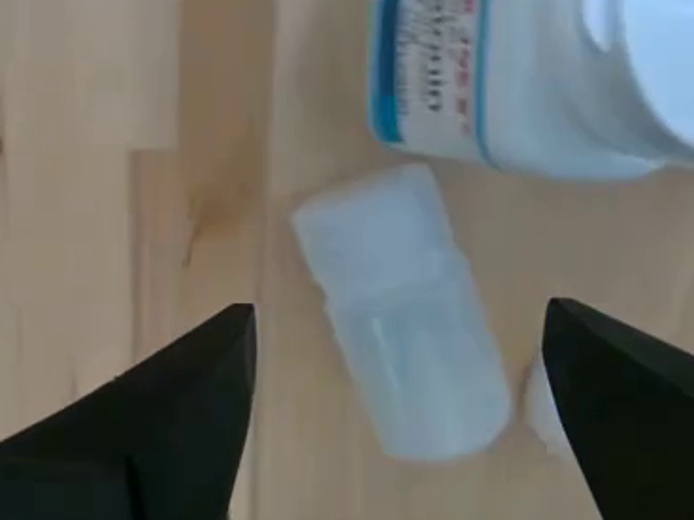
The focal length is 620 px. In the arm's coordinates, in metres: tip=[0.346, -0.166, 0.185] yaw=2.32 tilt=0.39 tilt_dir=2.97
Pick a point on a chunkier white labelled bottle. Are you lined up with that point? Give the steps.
Chunkier white labelled bottle: at (619, 21)
Going straight down, the gripper lands at: (235, 213)
Error right in the picture ≈ 0.015 m
Error up in the picture ≈ 0.048 m
Picture right, in the arm's axes = (cos(yaw), sin(yaw)) = (cos(2.32), sin(2.32)) = (-0.681, 0.732)
Picture up, in the arm's axes = (-sin(yaw), cos(yaw)) = (-0.732, -0.681)
Move = error right · picture right + error up · picture up = 0.015 · (-0.681, 0.732) + 0.048 · (-0.732, -0.681) = (-0.045, -0.022) m
Target = tip + move = (0.346, -0.166) + (-0.045, -0.022) = (0.301, -0.188) m
Length of the move = √((-0.045)² + (-0.022)²) = 0.050 m
Lined up (within 0.02 m)? 0.050 ≥ 0.02, so no
